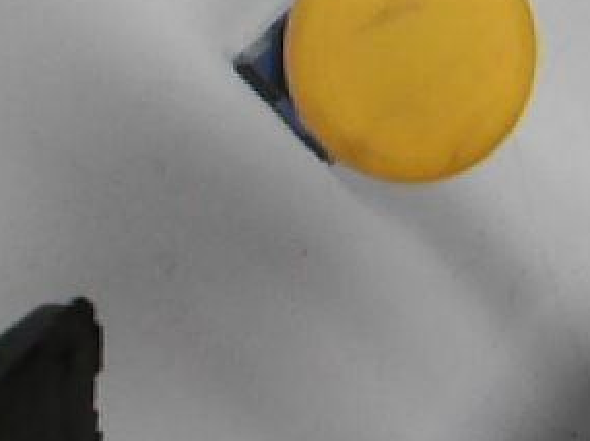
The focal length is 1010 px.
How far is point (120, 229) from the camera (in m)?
0.21
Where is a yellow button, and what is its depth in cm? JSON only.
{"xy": [411, 44], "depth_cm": 14.8}
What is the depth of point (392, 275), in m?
0.23
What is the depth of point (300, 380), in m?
0.23
